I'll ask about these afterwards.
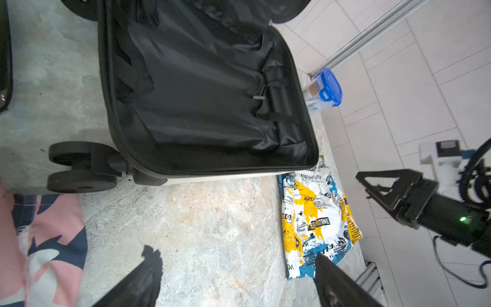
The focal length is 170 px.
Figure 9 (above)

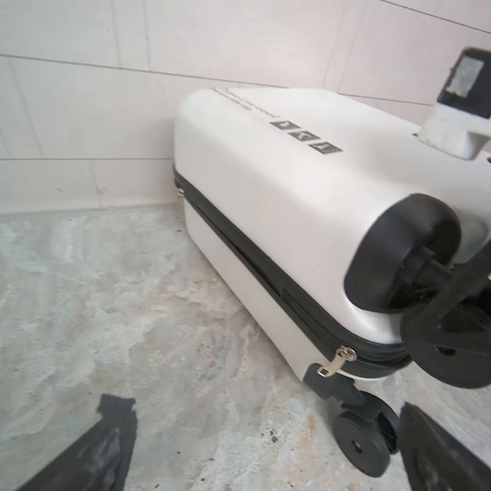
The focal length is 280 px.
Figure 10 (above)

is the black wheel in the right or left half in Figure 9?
left
